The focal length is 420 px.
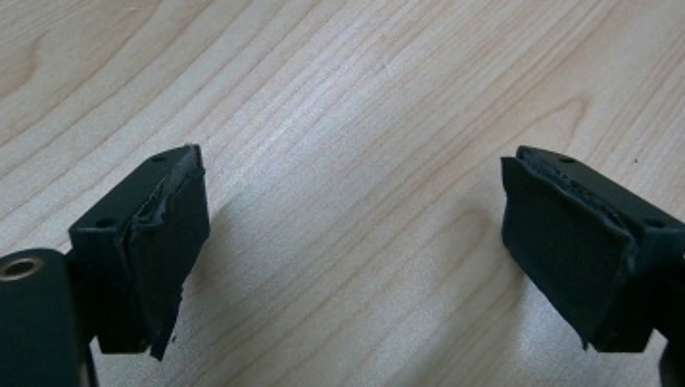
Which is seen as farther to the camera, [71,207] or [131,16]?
[131,16]

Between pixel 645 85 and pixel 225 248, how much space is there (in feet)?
0.43

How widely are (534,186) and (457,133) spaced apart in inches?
1.45

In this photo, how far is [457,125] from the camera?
0.12m

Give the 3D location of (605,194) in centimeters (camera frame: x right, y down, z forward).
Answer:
(4.5, 0.0, 7.2)

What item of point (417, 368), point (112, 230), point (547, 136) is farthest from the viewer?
point (547, 136)

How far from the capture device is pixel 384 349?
93mm

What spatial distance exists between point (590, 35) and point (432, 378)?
0.12m

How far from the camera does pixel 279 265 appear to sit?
0.327 ft

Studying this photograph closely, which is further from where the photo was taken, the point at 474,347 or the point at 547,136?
the point at 547,136

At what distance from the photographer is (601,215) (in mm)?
69

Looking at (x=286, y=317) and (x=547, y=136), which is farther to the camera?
(x=547, y=136)

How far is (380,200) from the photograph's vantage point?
0.353ft

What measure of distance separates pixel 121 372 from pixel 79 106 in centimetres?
7.4

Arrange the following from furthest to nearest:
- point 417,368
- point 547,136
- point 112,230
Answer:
point 547,136
point 417,368
point 112,230

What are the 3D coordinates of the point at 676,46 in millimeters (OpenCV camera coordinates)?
(105, -46, 132)

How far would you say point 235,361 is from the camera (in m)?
0.09

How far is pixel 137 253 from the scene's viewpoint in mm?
63

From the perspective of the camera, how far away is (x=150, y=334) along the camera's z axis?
2.67 inches

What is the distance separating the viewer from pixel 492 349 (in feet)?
0.31

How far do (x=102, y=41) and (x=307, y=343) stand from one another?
109 mm

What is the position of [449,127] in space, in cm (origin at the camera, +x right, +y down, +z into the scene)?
(3.0, -1.9, 11.7)
